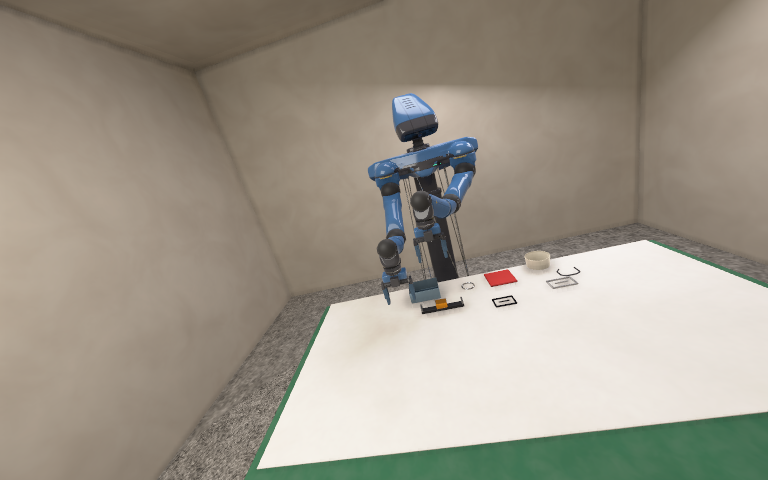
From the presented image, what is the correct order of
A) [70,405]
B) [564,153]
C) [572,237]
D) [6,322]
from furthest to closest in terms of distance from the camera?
[572,237]
[564,153]
[70,405]
[6,322]

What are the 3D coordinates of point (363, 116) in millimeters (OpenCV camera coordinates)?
(-204, -1226, 2678)

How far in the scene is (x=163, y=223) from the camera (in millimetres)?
1971

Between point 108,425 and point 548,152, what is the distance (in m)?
3.792

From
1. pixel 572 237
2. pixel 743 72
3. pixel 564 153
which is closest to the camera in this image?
pixel 743 72

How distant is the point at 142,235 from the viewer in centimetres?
180.5

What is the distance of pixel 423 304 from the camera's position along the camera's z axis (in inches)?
45.24

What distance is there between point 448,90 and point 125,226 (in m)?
2.747

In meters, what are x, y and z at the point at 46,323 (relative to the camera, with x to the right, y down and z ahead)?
(-1.598, 0.395, 1.277)

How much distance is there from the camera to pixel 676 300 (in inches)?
31.89

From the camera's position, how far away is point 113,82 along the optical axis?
6.078 feet

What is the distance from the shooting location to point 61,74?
1.567 metres

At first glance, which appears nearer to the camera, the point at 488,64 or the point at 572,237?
the point at 488,64

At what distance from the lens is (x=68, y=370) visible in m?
1.313

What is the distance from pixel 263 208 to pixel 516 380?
3011 millimetres

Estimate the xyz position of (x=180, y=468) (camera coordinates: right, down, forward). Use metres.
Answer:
(-1.200, 1.347, 1.590)

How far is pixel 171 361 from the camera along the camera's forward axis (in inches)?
70.82

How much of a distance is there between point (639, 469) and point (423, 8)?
10.086 feet

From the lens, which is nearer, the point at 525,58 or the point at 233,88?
the point at 525,58

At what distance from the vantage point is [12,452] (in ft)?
3.607

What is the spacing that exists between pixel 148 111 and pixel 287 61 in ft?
4.076

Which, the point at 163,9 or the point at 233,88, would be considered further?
the point at 233,88

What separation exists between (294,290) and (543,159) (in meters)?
3.162
